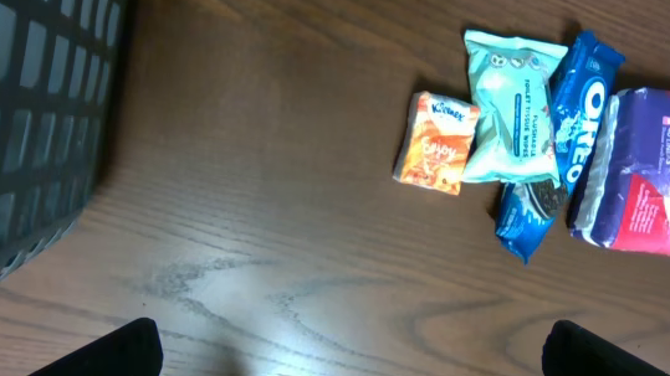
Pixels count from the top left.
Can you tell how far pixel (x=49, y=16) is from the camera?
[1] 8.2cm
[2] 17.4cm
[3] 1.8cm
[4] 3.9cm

2

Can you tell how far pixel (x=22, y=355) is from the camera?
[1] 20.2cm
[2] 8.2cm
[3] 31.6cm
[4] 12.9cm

3

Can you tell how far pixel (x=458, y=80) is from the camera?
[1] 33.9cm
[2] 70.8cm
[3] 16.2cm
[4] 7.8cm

1

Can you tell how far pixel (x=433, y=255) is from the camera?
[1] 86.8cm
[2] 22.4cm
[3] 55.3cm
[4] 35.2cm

4

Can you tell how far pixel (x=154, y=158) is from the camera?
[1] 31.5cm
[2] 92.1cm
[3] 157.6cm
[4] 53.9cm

1

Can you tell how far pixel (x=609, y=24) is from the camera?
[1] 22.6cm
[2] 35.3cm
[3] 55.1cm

2

